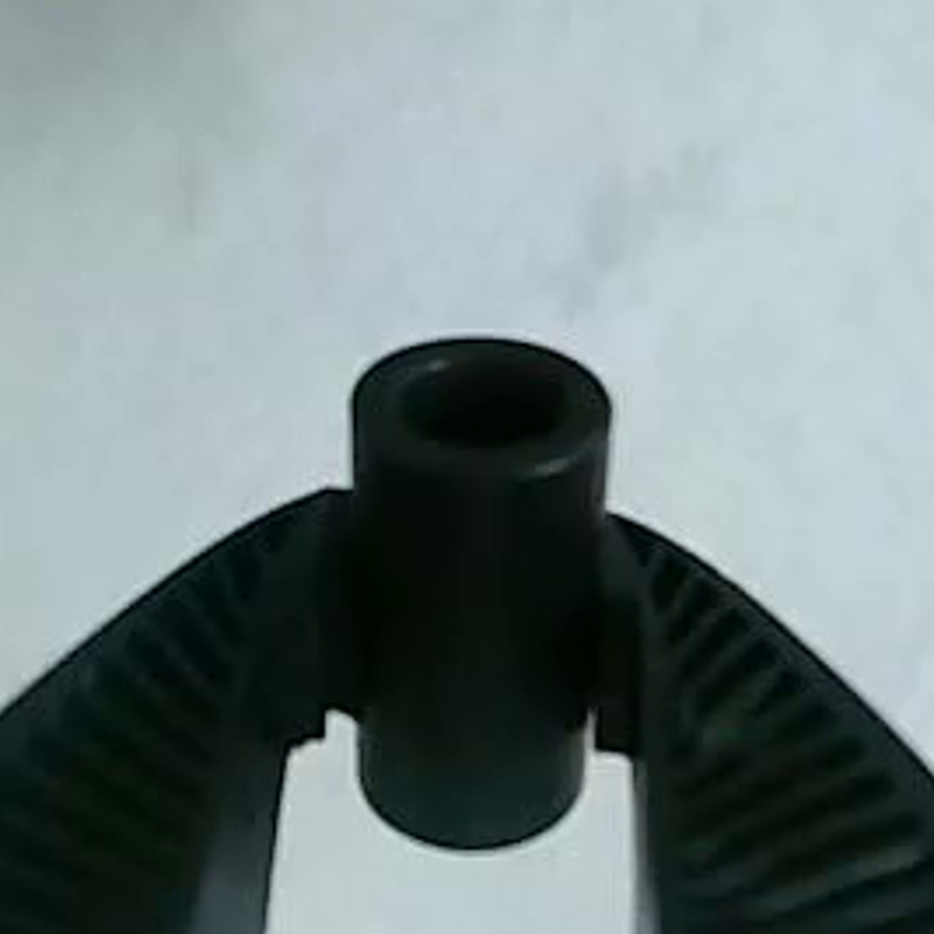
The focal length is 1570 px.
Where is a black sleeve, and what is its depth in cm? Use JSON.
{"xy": [484, 484], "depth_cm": 12.0}
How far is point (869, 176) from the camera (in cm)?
23.1
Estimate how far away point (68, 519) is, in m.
0.204
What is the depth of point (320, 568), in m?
0.127
